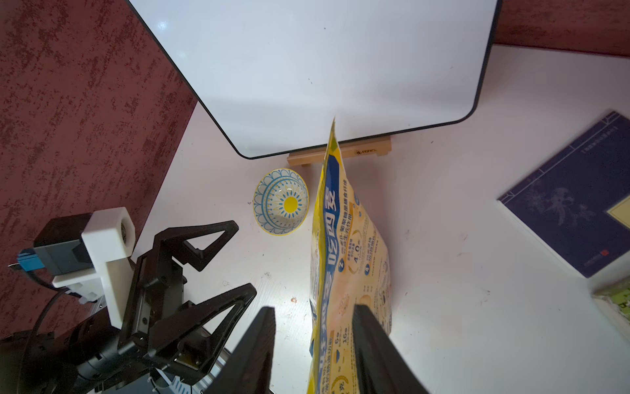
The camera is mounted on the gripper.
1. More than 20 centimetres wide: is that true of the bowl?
No.
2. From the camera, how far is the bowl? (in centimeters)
From the viewpoint of this photo, the bowl is 47.1 centimetres away.
